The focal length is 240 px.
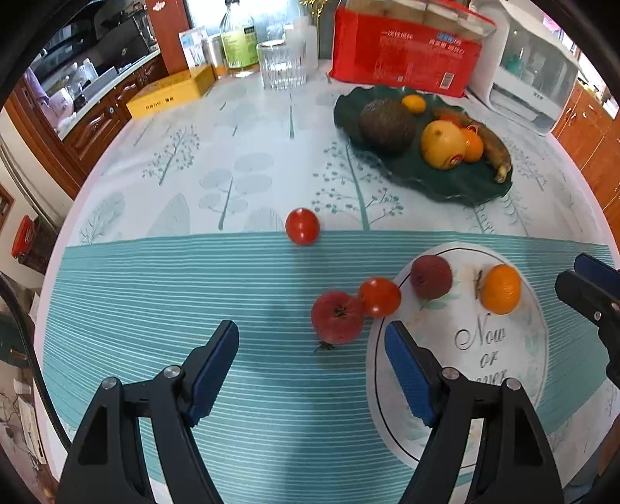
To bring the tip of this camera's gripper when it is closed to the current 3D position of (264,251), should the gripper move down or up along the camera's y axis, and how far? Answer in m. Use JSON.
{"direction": "up", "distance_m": 0.044}

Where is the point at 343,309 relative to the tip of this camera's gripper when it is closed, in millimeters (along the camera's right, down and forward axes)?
(21, -6, 11)

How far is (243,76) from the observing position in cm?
37.5

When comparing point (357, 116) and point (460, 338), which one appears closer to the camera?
point (460, 338)

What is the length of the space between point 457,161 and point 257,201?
209 mm

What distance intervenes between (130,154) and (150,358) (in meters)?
0.329

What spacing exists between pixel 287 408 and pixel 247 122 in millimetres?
328

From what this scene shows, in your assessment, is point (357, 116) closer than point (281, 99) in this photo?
Yes

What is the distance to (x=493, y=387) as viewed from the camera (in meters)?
0.060

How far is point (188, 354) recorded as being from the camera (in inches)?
6.13

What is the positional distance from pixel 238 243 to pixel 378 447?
0.633ft

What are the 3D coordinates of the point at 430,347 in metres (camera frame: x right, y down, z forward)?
(0.090, 0.063, 0.152)

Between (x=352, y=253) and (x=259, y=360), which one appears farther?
(x=352, y=253)

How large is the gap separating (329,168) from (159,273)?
194mm

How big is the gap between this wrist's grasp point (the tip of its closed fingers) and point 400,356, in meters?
0.056

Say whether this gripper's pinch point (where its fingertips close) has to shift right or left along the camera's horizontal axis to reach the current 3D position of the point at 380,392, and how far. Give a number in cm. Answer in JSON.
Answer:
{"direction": "right", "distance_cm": 4.9}

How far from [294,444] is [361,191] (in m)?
0.218

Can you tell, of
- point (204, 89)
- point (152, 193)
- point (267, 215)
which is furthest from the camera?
point (204, 89)

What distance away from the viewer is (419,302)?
16.7 centimetres

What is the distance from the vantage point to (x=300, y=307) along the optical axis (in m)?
0.170

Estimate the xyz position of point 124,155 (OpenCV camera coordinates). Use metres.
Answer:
(-0.310, -0.180, 0.281)

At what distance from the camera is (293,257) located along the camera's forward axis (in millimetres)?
187

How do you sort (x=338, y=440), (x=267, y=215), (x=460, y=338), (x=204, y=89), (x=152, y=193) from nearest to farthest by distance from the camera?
1. (x=338, y=440)
2. (x=460, y=338)
3. (x=267, y=215)
4. (x=152, y=193)
5. (x=204, y=89)

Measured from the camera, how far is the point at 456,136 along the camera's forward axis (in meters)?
0.184

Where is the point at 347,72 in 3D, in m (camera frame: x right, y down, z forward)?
(0.066, -0.329, 0.311)

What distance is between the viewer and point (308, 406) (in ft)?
0.458

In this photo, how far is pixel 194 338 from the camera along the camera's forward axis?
0.161 m
